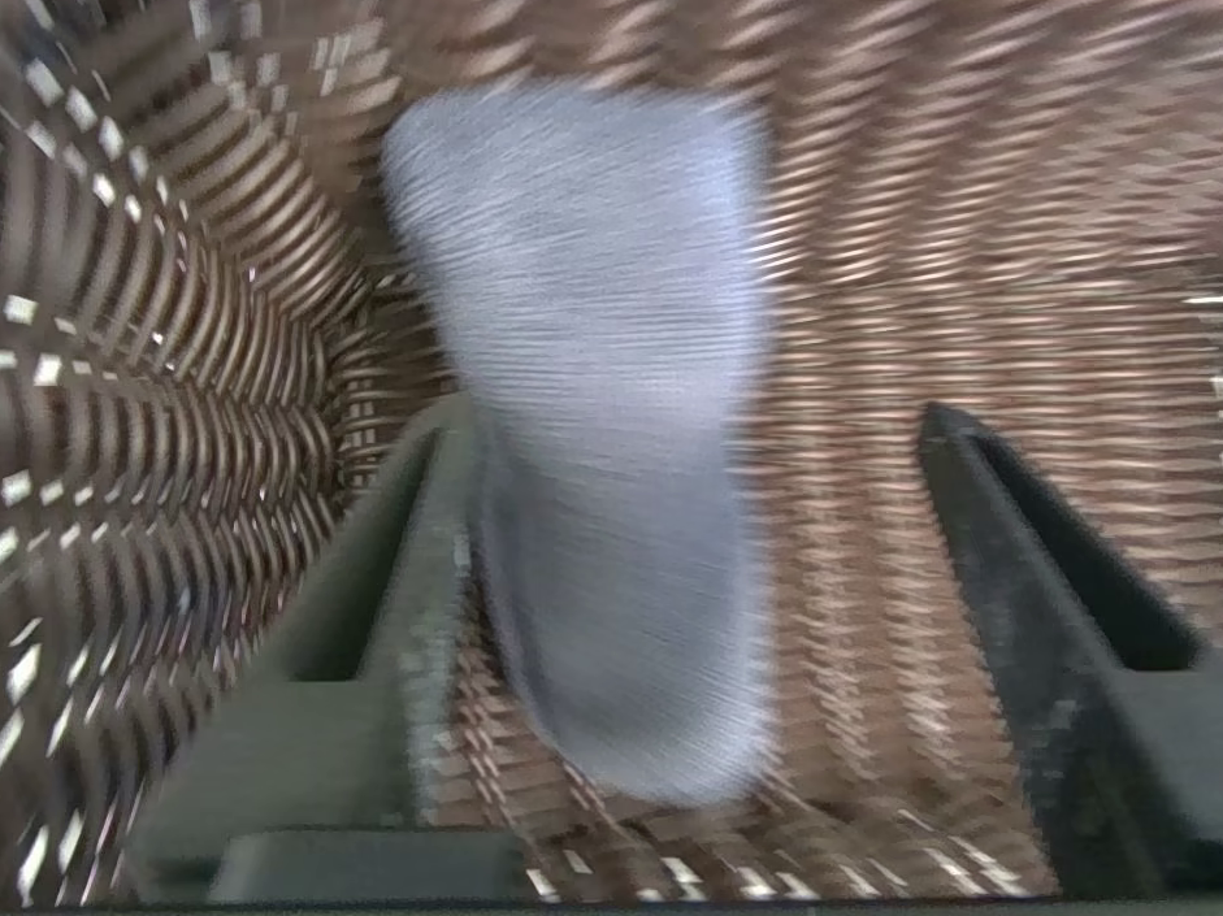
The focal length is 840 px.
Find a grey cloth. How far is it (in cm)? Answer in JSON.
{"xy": [569, 192], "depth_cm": 13.3}
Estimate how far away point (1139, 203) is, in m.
0.190
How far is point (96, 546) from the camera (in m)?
0.118
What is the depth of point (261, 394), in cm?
16.7
